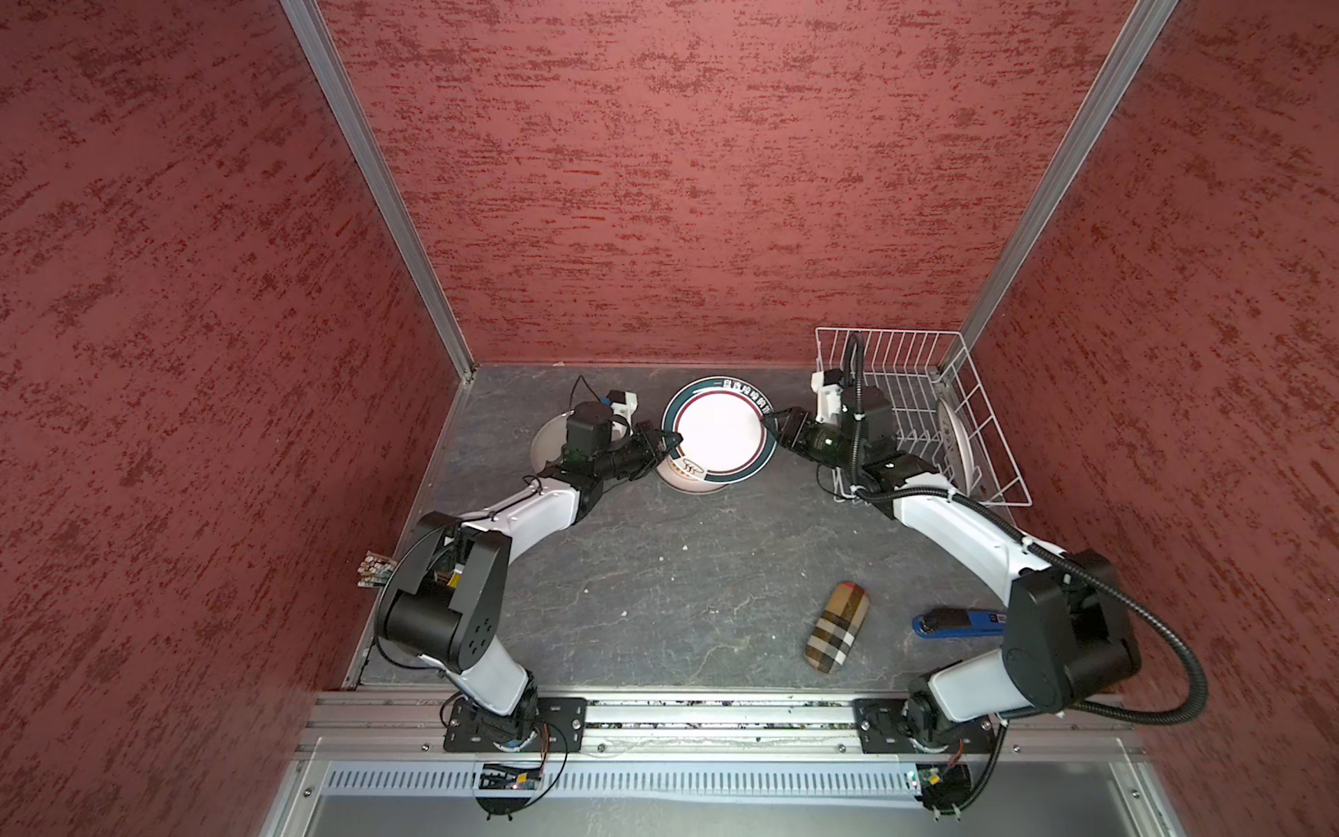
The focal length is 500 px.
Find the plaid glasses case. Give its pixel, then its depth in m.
(836, 627), 0.818 m
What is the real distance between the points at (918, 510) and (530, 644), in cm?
63.7
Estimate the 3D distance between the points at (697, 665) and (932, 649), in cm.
38.9
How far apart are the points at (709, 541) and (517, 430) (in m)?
0.494
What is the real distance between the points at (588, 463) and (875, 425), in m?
0.397
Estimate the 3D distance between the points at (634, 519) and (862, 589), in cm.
43.2
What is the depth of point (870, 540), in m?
0.964
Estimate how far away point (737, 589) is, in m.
0.892
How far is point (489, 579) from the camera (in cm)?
46.7
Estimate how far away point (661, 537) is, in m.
0.958
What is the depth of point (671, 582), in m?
0.901
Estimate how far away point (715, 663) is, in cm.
81.4
